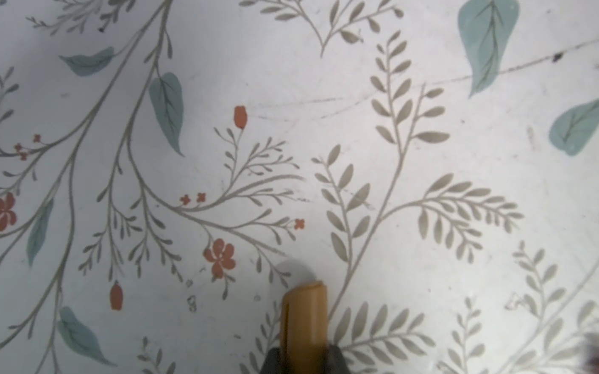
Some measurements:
Question: Along the viewing direction, how far away is point (211, 148) in millimeters?
Answer: 111mm

Question: Length of the straight line joining point (211, 148) and point (169, 321) in millimeters?
Answer: 64mm

Question: Say the depth of point (169, 321). In millimeters, please.
Answer: 108mm

Question: distance from camera to point (197, 314) in millimeters?
Answer: 106mm

Question: Point (432, 260) — depth in millimeters?
Answer: 92mm

Question: What's the depth of point (430, 16) in this frame in millimeters?
Answer: 99mm

Question: How far from the camera would you say point (147, 21) is in millimeters?
Answer: 121mm

